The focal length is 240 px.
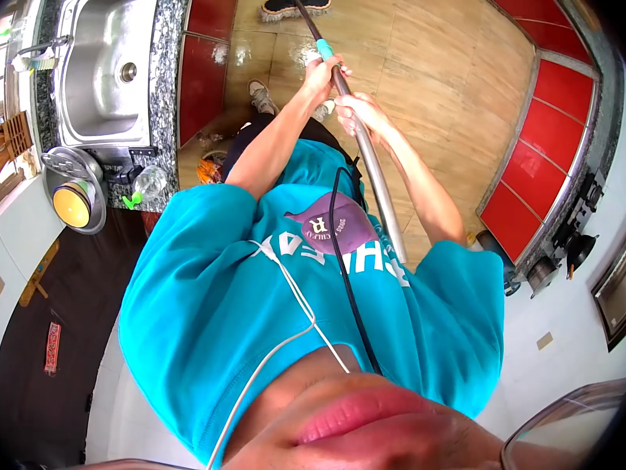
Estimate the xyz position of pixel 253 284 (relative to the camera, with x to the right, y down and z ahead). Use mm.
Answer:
(-56, 47, 221)

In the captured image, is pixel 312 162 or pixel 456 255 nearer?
pixel 456 255

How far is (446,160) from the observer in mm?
1491

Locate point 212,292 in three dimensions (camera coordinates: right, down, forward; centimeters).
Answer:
(-8.9, 5.2, 19.6)

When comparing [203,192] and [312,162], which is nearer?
[203,192]

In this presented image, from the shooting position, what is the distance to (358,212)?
1.026ft

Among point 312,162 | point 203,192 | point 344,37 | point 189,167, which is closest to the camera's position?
point 203,192

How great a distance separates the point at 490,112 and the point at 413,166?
1462mm

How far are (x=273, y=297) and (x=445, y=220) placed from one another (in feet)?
1.066

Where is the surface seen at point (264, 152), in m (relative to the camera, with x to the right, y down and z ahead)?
(-0.080, -0.137, 0.375)

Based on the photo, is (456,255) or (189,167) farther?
(189,167)

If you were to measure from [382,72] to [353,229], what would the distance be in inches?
47.35

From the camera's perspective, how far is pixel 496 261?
0.302 m

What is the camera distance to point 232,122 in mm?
1129

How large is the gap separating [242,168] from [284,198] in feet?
0.288

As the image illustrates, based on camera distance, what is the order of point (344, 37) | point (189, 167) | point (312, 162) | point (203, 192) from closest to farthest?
1. point (203, 192)
2. point (312, 162)
3. point (344, 37)
4. point (189, 167)

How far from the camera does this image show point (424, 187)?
1.253 ft

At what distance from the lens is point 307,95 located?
0.400 m

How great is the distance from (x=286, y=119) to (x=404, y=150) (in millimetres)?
215

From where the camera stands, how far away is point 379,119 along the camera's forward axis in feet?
1.211

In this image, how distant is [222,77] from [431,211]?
1144 mm

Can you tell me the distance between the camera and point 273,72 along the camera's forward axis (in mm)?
1012

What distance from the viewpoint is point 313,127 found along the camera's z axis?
0.818 metres
